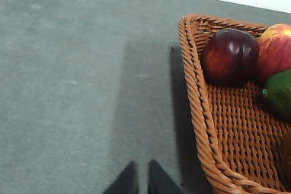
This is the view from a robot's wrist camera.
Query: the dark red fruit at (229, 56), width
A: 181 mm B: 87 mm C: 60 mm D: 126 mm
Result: C
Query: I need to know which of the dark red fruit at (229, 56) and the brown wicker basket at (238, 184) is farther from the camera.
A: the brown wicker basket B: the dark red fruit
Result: B
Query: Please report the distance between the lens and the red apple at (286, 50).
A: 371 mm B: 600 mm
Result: A
